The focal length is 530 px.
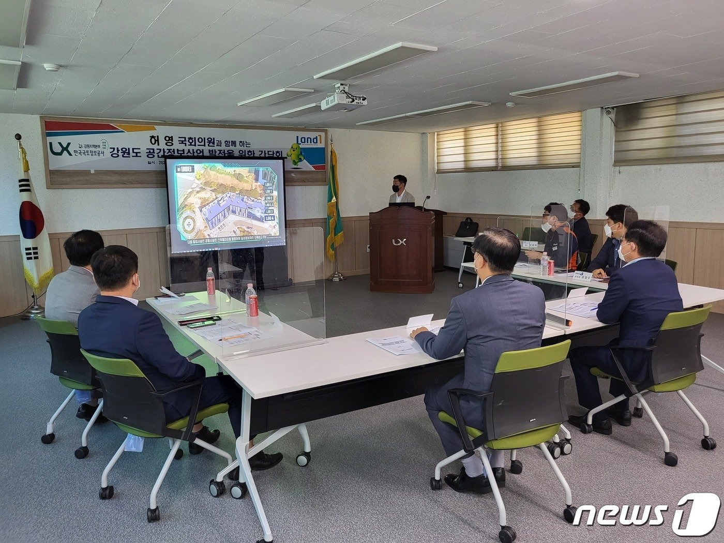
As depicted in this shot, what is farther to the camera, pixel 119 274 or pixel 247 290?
pixel 247 290

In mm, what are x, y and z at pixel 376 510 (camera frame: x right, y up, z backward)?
(69, -1166, -2594)

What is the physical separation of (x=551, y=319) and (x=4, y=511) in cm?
320

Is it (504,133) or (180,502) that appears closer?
(180,502)

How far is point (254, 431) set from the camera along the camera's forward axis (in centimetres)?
259

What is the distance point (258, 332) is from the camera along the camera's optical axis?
3.05 m

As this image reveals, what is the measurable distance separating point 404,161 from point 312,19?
22.3ft

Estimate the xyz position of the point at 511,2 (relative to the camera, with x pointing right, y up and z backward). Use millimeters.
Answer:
(854, 1541, -3041)

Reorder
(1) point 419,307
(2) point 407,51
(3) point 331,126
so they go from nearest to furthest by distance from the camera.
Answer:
(2) point 407,51, (1) point 419,307, (3) point 331,126

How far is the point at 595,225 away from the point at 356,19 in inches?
209

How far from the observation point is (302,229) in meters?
3.31

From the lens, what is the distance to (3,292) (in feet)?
22.1

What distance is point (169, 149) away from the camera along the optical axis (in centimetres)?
769

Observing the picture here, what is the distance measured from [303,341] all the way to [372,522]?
1.00 m

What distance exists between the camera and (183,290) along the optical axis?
14.1ft

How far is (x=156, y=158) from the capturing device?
7617mm

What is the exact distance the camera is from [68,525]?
249 centimetres

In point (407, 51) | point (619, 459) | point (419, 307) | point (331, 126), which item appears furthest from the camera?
point (331, 126)

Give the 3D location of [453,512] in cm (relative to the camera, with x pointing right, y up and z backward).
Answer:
(44, -117, -257)

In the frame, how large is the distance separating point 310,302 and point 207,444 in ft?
3.27

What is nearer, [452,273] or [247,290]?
[247,290]

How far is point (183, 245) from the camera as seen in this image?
24.5ft

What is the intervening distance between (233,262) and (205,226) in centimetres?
433
